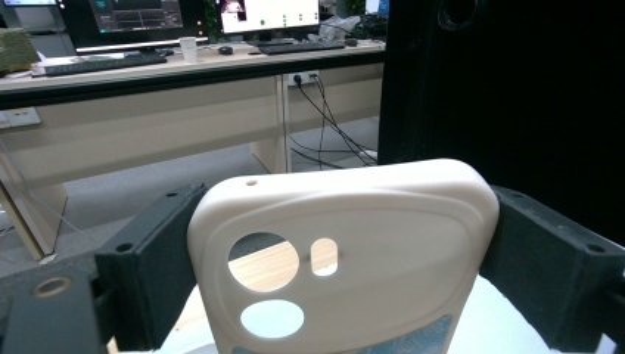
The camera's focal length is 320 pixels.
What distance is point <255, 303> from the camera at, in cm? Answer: 8.9 cm
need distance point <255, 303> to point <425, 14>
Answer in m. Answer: 1.390 m
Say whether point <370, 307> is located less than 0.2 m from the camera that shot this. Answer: Yes
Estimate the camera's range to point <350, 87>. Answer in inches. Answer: 71.3 in
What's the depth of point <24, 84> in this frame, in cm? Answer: 86.7 cm
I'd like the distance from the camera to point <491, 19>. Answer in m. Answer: 1.065 m
